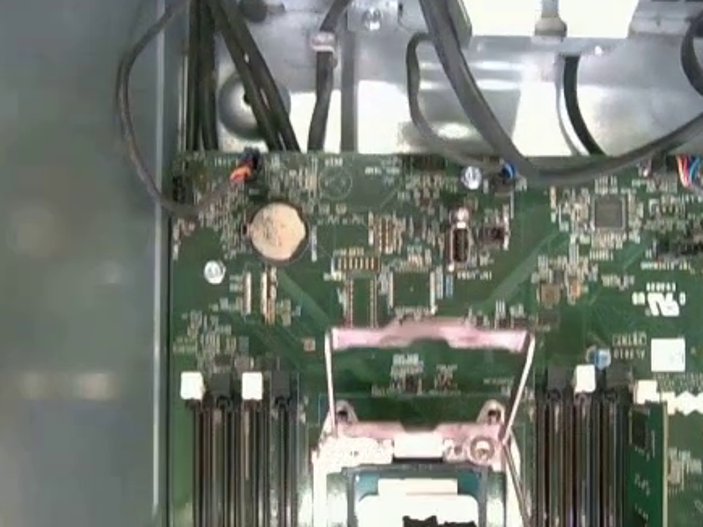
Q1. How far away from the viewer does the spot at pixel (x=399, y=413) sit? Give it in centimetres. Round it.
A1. 23

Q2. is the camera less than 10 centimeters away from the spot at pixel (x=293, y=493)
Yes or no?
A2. no

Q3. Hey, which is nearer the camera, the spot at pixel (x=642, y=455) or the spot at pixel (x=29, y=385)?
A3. spot at pixel (x=29, y=385)

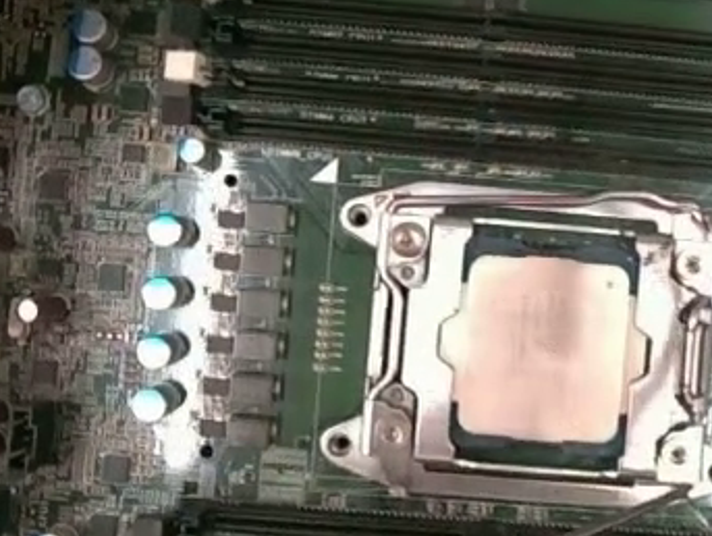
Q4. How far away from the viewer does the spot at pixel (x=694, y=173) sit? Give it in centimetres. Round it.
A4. 20

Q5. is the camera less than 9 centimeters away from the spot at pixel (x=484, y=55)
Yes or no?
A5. no

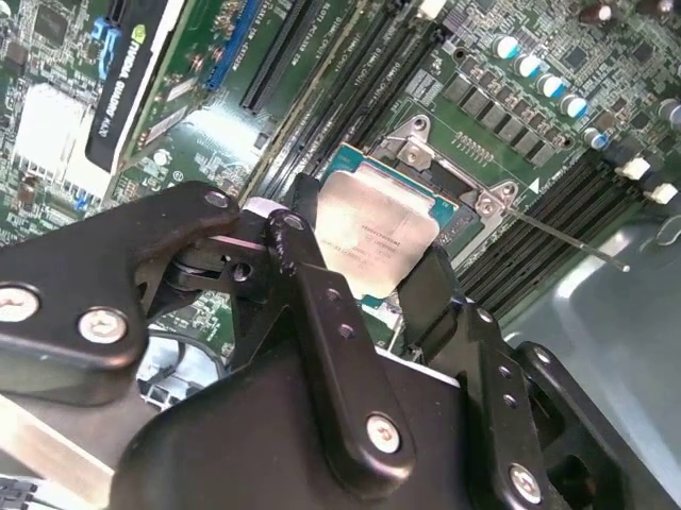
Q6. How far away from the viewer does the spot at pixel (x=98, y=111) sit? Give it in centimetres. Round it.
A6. 13

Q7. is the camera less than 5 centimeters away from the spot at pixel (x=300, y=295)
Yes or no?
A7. no

